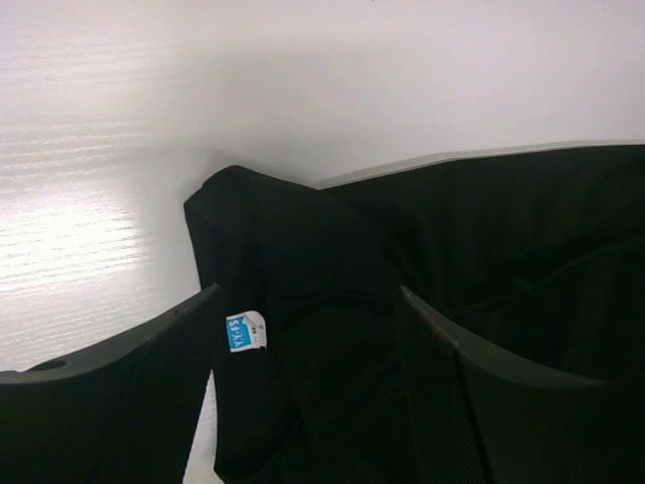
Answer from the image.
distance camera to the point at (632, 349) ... 39 cm
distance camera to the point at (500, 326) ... 32 cm
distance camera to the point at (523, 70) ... 29 cm
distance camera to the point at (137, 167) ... 22 cm
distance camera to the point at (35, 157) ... 20 cm
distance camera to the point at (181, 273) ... 23 cm
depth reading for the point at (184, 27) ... 21 cm
